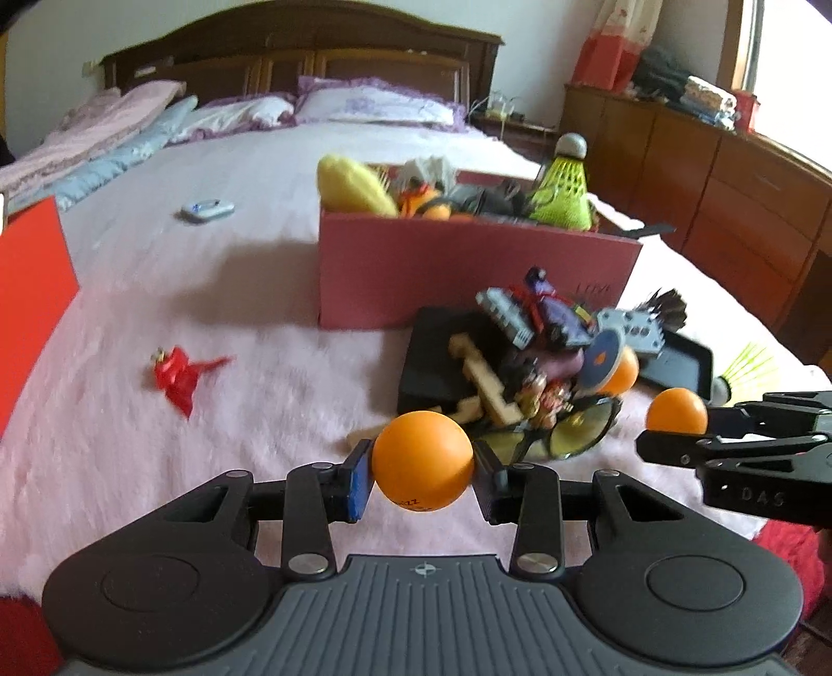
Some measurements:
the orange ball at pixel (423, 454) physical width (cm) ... 3.4
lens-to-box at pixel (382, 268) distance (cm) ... 26.9
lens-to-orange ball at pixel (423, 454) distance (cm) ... 12.1
